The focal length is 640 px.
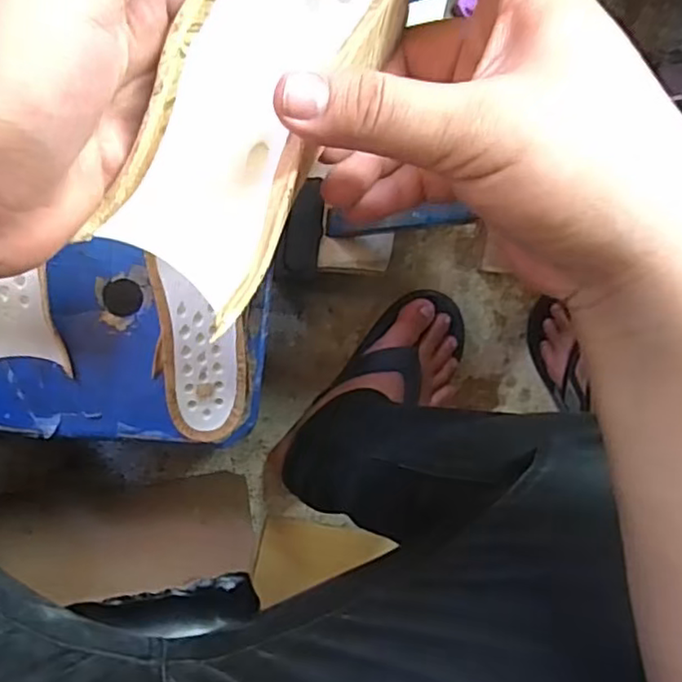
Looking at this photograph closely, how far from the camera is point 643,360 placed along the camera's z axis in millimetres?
241

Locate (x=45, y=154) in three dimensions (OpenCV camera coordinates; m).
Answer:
(-0.087, -0.055, 0.178)

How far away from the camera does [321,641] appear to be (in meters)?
0.382

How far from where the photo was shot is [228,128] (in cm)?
24.0

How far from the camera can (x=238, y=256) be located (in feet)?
0.794

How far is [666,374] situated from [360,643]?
0.759 ft

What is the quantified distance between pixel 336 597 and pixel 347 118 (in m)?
0.311

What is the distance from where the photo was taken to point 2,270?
0.206 m

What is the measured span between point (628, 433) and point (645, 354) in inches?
1.52

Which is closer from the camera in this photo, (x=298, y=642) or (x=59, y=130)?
(x=59, y=130)

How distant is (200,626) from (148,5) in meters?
0.444

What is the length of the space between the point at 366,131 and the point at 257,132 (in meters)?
0.047

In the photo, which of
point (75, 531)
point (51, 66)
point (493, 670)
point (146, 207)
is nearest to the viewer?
point (51, 66)

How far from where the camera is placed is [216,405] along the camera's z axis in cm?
52.4

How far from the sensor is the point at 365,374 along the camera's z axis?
2.435ft

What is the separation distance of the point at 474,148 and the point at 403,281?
1.960ft

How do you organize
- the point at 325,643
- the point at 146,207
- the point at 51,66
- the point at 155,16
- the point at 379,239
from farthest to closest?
the point at 379,239 > the point at 325,643 > the point at 146,207 > the point at 155,16 > the point at 51,66

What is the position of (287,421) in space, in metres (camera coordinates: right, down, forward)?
(-0.071, 0.100, 0.798)

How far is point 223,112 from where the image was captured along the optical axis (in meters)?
0.240

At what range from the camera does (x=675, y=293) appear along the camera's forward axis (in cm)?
21.6

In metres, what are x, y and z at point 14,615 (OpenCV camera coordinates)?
(-0.192, 0.161, 0.348)

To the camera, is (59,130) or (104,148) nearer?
(59,130)

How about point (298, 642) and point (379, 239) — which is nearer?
point (298, 642)
